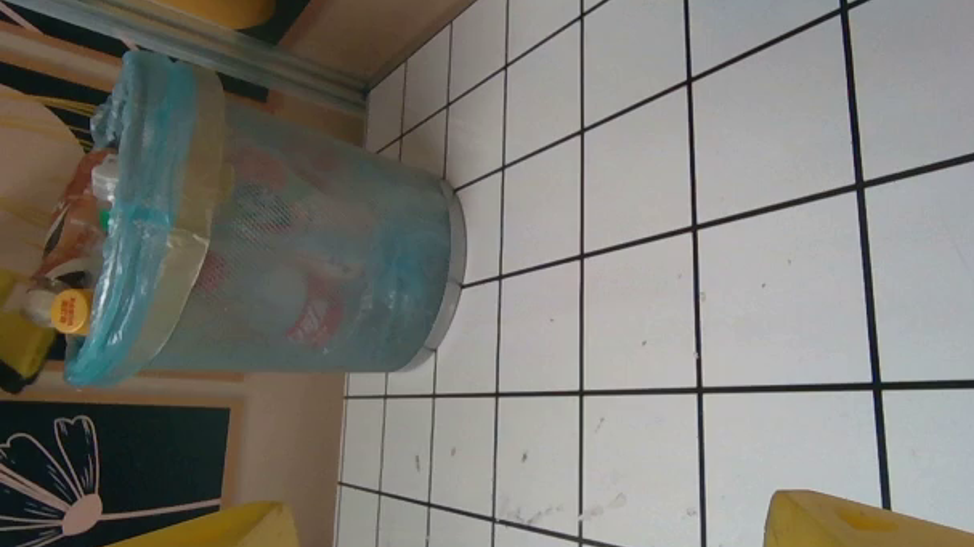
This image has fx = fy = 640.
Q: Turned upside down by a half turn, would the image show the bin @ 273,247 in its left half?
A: no
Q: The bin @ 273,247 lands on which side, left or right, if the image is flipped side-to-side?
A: right
